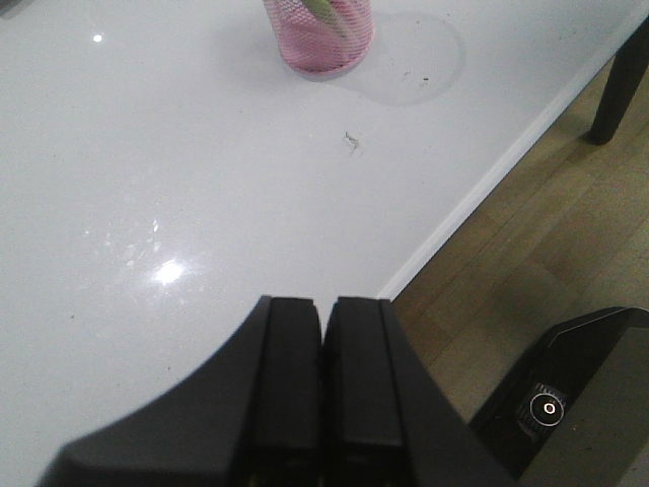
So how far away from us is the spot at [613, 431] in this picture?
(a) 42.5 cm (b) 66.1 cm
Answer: b
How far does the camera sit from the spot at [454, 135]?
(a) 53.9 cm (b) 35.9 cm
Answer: b
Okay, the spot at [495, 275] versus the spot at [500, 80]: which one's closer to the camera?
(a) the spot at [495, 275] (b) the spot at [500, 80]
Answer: b
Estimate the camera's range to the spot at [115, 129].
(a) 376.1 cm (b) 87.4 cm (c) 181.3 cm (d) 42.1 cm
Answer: d
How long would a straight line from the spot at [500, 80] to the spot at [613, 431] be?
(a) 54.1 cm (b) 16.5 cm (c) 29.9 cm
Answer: a
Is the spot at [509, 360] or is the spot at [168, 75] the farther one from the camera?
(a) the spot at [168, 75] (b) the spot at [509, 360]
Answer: b
